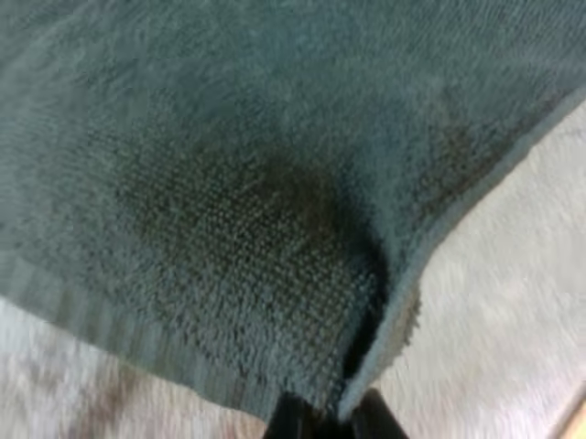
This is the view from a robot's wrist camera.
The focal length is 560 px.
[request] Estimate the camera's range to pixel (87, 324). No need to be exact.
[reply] 14 cm, roughly.
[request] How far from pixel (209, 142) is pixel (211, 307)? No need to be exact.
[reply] Close to 4 cm.
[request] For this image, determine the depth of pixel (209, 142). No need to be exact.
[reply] About 14 cm from the camera.
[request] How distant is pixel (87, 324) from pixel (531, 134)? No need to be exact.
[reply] roughly 12 cm
